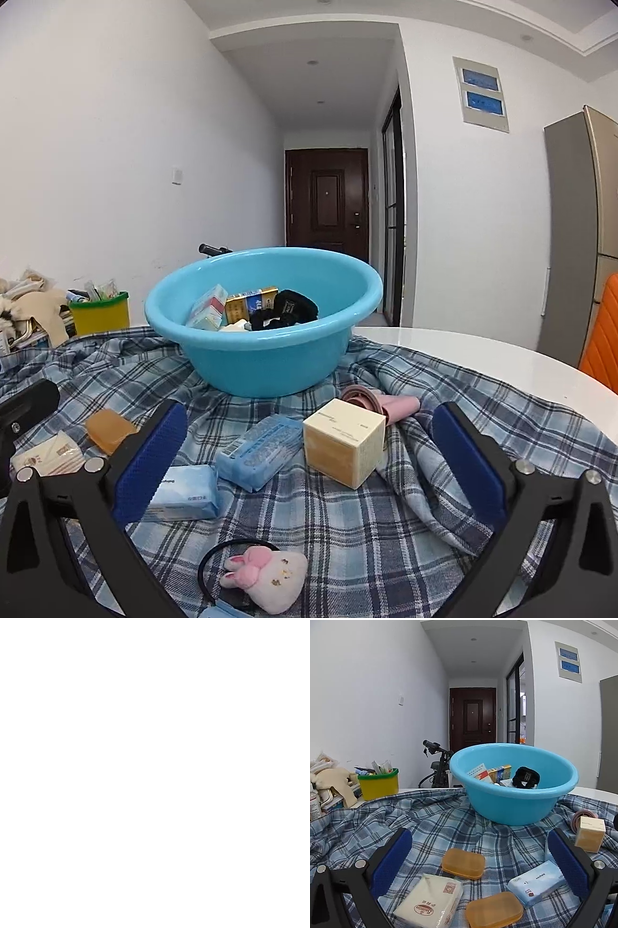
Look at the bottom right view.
From the viewpoint of this photo, the blue basin seen at column 515, row 804 is 28.1 cm away.
From the viewpoint of this photo, pixel column 405, row 763 is 150.6 cm away.
From the viewpoint of this photo, the cream cube box seen at column 589, row 833 is 20.2 cm away.
From the viewpoint of this photo, the plaid cloth seen at column 436, row 823 is 31.8 cm away.
From the viewpoint of this photo, the blue tissue pack seen at column 535, row 885 is 15.0 cm away.
From the viewpoint of this photo, the white tissue pack seen at column 429, row 903 is 13.5 cm away.
As the crow flies, the yellow-green bin seen at column 378, row 784 to the blue tissue pack seen at column 535, row 885 is 48.6 cm.
The image puts the yellow-green bin seen at column 378, row 784 at a depth of 46.7 cm.
